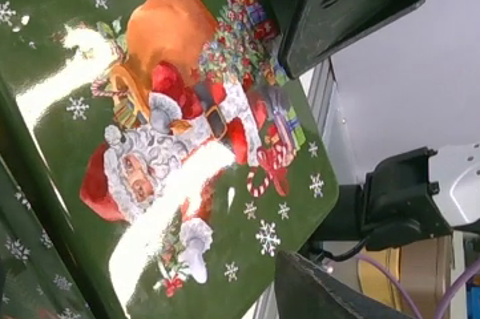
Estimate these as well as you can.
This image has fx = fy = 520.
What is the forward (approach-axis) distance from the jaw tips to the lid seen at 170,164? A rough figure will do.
2in from the fingertips.

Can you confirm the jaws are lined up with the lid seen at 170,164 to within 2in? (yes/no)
Yes

